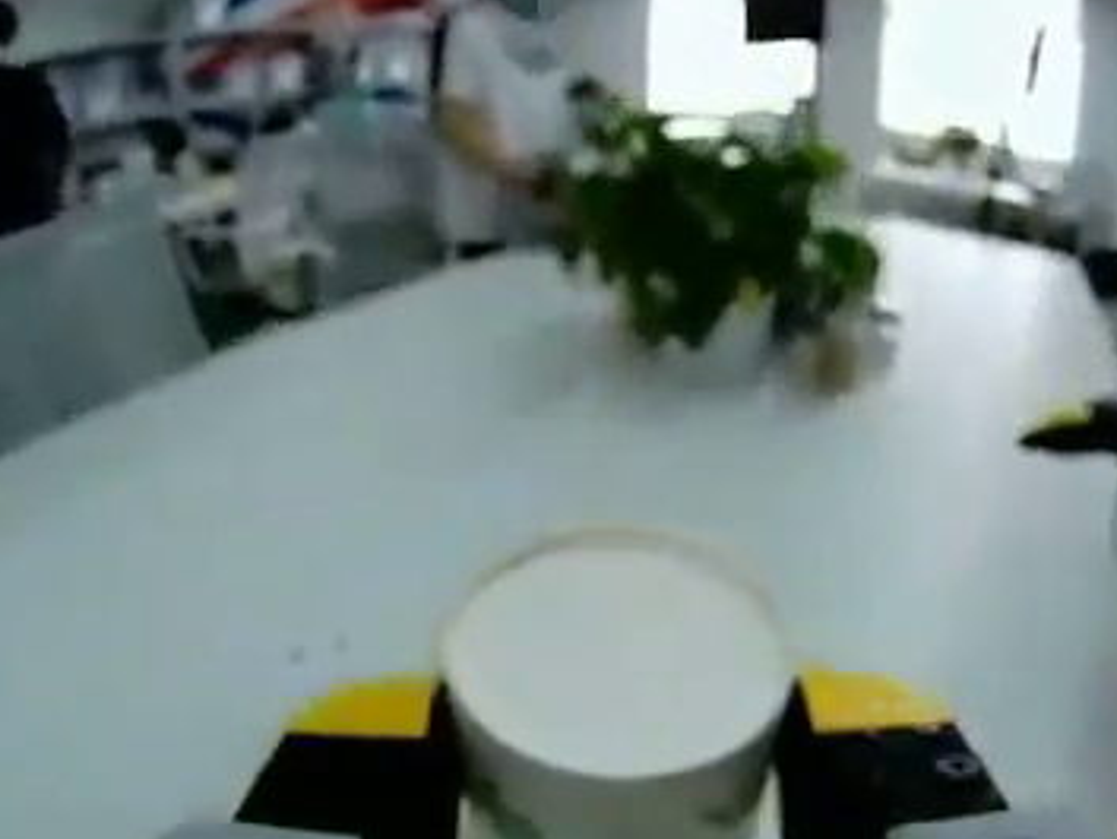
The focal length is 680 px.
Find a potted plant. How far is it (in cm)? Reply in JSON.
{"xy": [710, 242], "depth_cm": 67.4}
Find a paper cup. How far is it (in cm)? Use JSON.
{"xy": [618, 669], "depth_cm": 8.7}
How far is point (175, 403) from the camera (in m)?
0.75
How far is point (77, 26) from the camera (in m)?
3.00
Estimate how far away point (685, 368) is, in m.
0.82
